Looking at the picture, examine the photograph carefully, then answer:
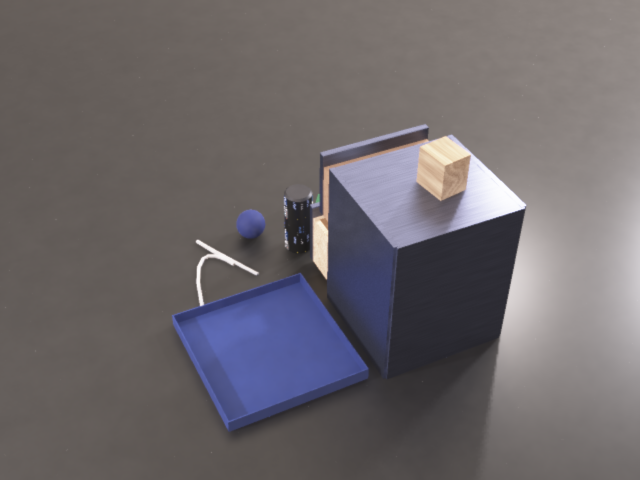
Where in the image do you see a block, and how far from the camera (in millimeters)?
[443, 168], 1362 millimeters

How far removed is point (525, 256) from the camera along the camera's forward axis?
174.1cm

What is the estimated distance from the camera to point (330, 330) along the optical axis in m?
1.583

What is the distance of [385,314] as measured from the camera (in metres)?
1.415

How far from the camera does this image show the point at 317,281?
1683 mm

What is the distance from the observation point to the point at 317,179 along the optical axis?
75.78 inches

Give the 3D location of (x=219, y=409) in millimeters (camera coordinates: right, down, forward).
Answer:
(-160, 270, 1435)

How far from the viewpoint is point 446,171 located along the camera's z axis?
1367mm

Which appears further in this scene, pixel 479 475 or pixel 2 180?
pixel 2 180

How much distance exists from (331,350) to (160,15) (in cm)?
133.4

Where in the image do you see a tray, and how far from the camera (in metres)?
[268, 350], 1.546 metres

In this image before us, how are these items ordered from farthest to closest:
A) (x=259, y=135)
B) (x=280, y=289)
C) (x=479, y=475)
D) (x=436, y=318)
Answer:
(x=259, y=135)
(x=280, y=289)
(x=436, y=318)
(x=479, y=475)

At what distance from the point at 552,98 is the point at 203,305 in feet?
3.510

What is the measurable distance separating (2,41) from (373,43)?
98.1 cm

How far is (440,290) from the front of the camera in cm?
142.0

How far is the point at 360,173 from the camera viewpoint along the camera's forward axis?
145.3 centimetres

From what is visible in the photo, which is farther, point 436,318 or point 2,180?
point 2,180

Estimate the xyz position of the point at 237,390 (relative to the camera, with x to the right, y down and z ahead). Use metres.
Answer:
(-0.136, 0.247, 1.478)

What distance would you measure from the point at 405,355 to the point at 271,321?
0.848ft
